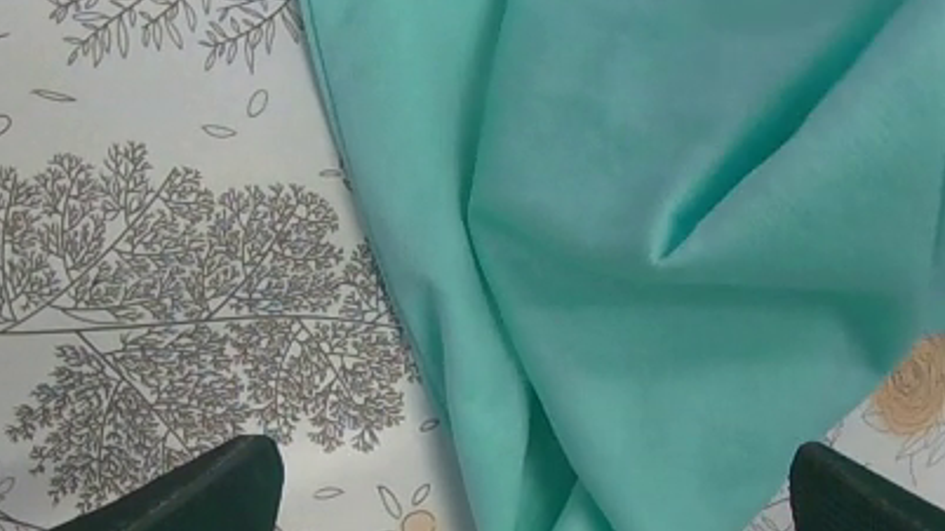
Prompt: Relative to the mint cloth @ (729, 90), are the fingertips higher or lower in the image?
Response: Lower.

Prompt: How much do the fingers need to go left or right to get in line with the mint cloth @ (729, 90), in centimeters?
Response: Right by 4.6 cm.

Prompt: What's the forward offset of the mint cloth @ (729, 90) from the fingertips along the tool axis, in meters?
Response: 0.105 m.

